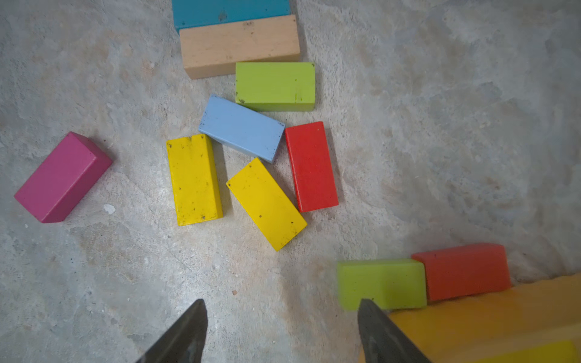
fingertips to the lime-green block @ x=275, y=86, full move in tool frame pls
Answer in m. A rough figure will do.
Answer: 0.01 m left, 0.09 m up, 0.11 m forward
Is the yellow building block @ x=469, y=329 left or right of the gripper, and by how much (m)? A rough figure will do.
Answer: 0.10 m right
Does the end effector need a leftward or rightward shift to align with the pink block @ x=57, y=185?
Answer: Left
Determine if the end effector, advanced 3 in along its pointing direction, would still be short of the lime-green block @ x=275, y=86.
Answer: Yes
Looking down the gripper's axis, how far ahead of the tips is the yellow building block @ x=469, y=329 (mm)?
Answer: 7 mm
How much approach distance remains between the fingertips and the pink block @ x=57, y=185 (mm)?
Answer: 73 mm
